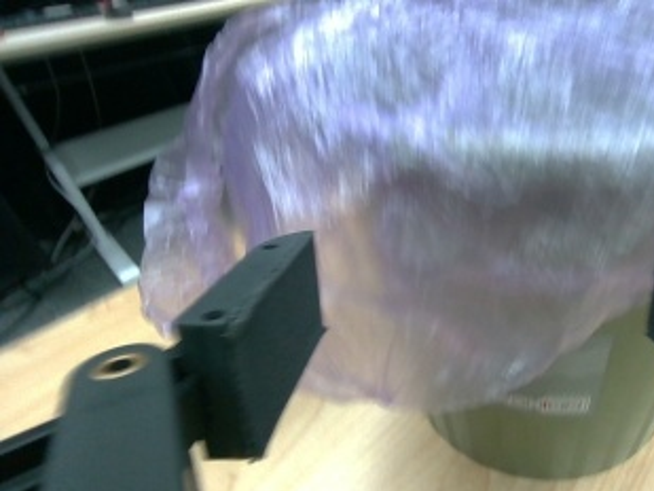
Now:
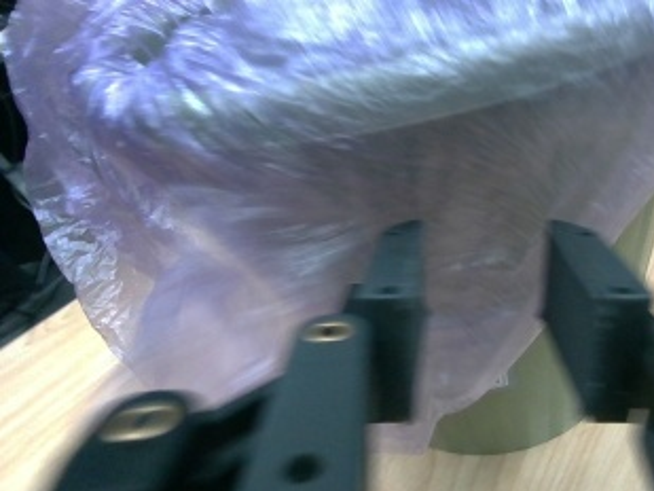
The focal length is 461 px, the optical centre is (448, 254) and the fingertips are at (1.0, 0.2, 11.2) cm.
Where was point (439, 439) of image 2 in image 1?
[489, 454]
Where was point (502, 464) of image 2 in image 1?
[554, 490]
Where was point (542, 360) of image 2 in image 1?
[620, 393]
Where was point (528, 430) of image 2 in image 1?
[585, 459]
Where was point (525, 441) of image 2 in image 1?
[580, 470]
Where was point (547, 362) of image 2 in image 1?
[623, 396]
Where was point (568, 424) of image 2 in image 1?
[618, 460]
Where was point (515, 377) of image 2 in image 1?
[595, 405]
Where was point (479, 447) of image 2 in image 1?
[535, 470]
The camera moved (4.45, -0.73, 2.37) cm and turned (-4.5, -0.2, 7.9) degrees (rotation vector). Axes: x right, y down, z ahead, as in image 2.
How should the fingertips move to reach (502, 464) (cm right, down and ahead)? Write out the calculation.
Same point in image 1: (554, 490)
Lens distortion: small
With the camera's turn undone = (554, 490) rotated by (4.5, 0.2, -7.9) degrees = (580, 430)
Parallax in x = 580 - 502 = 78 px
Pixels from centre = 580 - 448 = 132 px
Depth = (focal length × move right - pixels from centre × move ahead) / parallax = (461 × 4.45 - 132 × 2.37) / 78 = (2051.45 - 312.84) / 78 = 1738.61 / 78 = 22.3 cm
Right of the camera = (x - centre x) × depth / focal length = (502 - 448) × 22.3 / 461 = 2.6 cm
Down from the camera = (y - centre y) × depth / focal length = (464 - 254) × 22.3 / 461 = 10.2 cm
Offset = (right, down, depth) - fingertips = (2.6, 10.2, 22.3) - (1.0, 0.2, 11.2) = (1.6, 10.0, 11.1) cm
Between the fingers? no
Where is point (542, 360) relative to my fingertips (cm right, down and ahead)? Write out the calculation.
Same point in image 1: (620, 393)
Lens distortion: small
With the camera's turn undone = (620, 393) rotated by (4.5, 0.2, -7.9) degrees = (633, 330)
Parallax in x = 633 - 542 = 91 px
Pixels from centre = 633 - 448 = 185 px
Depth = (focal length × move right - pixels from centre × move ahead) / parallax = (461 × 4.45 - 185 × 2.37) / 91 = (2051.45 - 438.45) / 91 = 1613 / 91 = 17.7 cm
Right of the camera = (x - centre x) × depth / focal length = (542 - 448) × 17.7 / 461 = 3.6 cm
Down from the camera = (y - centre y) × depth / focal length = (360 - 254) × 17.7 / 461 = 4.1 cm
Offset = (right, down, depth) - fingertips = (3.6, 4.1, 17.7) - (1.0, 0.2, 11.2) = (2.6, 3.9, 6.5) cm
Between the fingers? no
